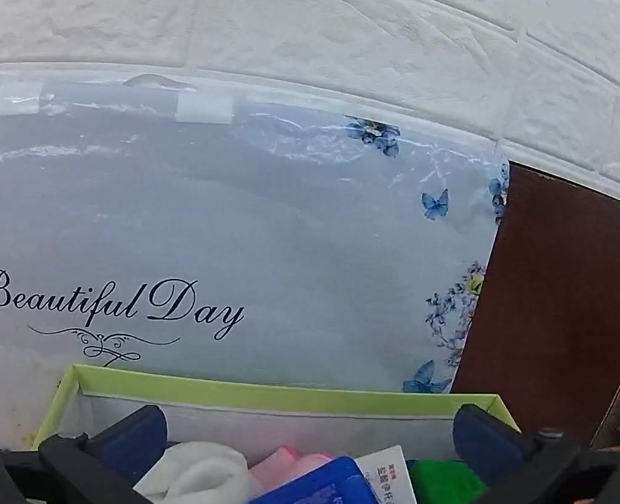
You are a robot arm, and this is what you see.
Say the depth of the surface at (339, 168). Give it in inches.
9.7 inches
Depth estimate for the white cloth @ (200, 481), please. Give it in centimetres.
18.8 centimetres
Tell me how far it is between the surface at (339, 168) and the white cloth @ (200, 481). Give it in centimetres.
17.5 centimetres
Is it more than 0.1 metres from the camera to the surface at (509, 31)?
yes
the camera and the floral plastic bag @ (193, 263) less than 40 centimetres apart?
yes
